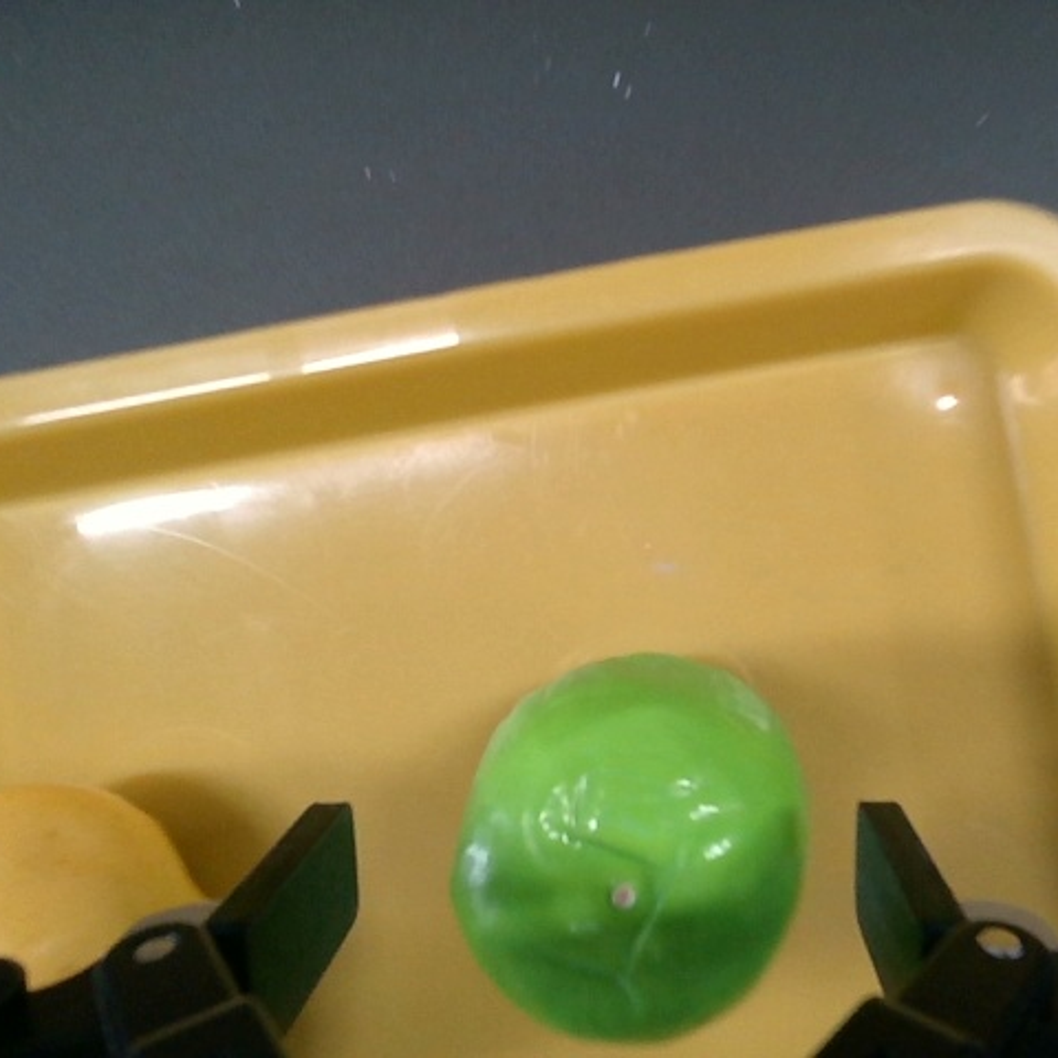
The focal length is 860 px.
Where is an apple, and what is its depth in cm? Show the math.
Pixel: (633, 851)
Edges: (469, 807), (800, 890)
Span in pixels = sqrt((800 - 469)^2 + (890 - 807)^2) = 341 px
True span ≈ 6.3 cm
Distance = focal length * true span / span in pixels = 860 * 6.3 / 341 = 15.9 cm
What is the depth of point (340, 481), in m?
0.21
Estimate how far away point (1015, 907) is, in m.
0.20
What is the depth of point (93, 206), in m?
0.22
